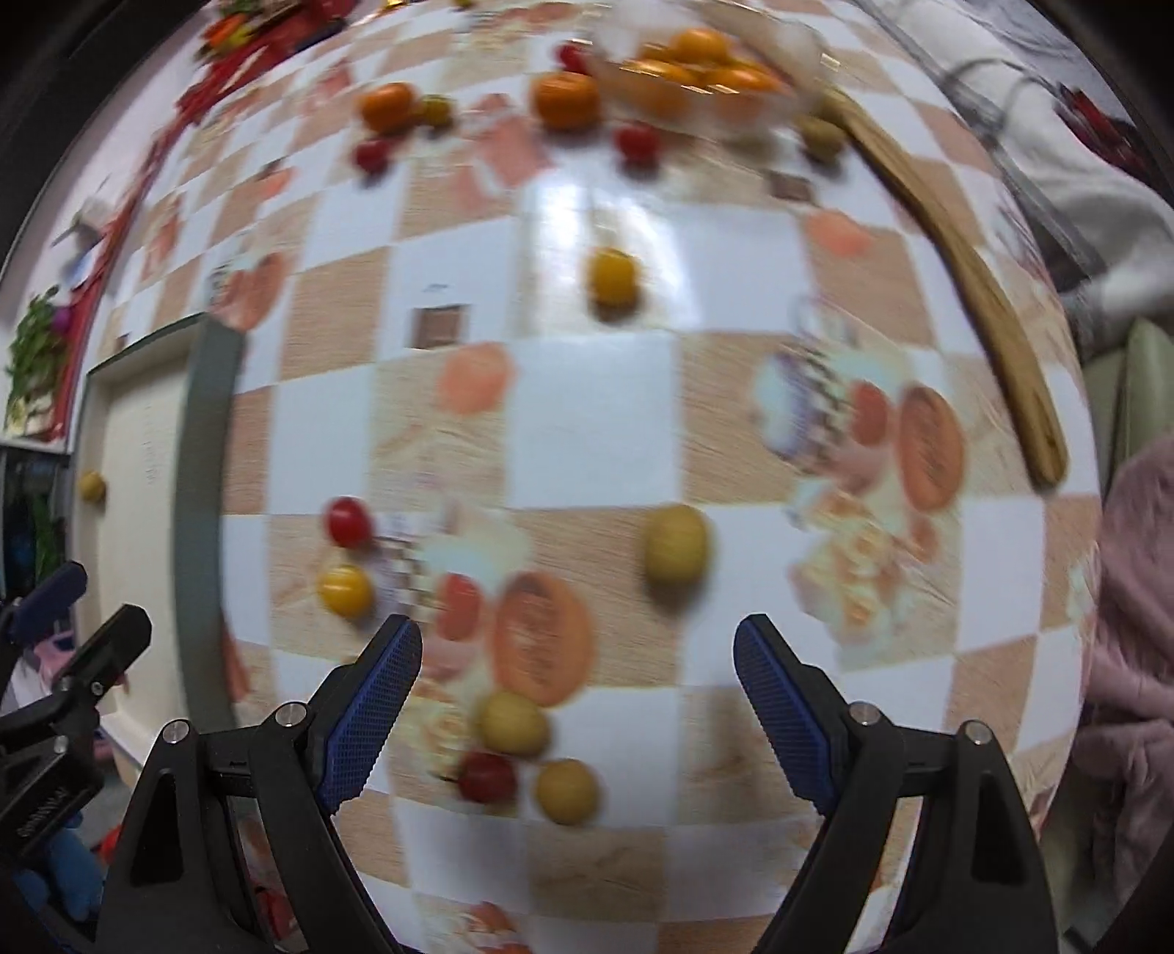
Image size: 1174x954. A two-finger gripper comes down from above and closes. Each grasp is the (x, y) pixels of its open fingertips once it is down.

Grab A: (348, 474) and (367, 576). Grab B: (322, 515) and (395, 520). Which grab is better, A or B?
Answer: B

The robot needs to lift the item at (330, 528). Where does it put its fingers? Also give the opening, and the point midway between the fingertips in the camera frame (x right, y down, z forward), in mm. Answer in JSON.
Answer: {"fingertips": [[316, 530], [403, 516]], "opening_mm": 46, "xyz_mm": [-90, 9, 170]}

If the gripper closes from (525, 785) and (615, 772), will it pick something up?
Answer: Yes

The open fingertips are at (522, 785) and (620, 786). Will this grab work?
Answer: Yes

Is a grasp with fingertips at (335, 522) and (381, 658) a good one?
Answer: No

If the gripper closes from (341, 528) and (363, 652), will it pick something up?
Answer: No

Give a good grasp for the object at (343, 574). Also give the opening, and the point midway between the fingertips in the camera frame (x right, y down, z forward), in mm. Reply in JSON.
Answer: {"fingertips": [[298, 595], [423, 578]], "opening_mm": 69, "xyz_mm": [-91, 36, 168]}

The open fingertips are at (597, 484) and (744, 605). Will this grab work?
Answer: Yes

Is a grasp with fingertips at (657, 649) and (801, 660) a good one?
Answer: No

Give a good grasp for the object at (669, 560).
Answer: [[646, 609], [699, 478]]

